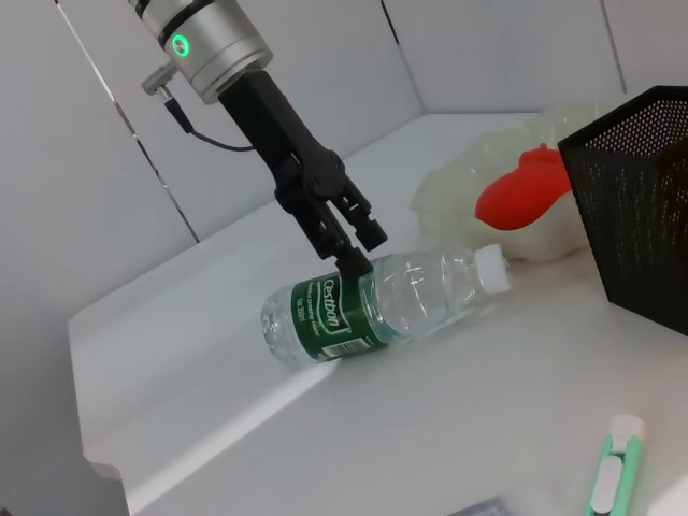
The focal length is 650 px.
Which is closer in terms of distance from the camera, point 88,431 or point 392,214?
point 88,431

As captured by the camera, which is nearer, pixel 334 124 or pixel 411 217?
pixel 411 217

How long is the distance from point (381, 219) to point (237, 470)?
0.346 m

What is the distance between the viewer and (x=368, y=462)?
36.8 cm

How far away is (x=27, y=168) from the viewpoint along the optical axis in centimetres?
82.3

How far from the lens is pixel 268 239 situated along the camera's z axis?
0.803 metres

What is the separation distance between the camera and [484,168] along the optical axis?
58.3 cm

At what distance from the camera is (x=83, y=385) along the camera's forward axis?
0.642 meters

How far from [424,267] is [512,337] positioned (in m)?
0.074

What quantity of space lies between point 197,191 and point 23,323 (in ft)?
0.930

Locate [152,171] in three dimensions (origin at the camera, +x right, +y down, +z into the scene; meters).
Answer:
(-0.272, -0.120, 0.896)

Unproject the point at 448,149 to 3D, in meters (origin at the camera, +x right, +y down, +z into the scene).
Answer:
(0.122, -0.136, 0.813)

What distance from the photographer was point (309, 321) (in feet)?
1.476

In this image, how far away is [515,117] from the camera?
2.650 feet

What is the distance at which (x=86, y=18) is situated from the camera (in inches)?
32.12

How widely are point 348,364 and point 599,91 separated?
1.386 ft

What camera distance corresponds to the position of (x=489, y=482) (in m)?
0.320

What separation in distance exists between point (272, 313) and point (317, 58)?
57.8 centimetres

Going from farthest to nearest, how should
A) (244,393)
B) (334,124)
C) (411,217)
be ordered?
1. (334,124)
2. (411,217)
3. (244,393)

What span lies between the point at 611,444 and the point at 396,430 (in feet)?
0.412

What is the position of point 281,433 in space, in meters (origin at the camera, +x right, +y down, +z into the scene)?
(-0.046, 0.115, 0.429)

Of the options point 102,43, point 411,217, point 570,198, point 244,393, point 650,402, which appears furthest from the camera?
point 102,43
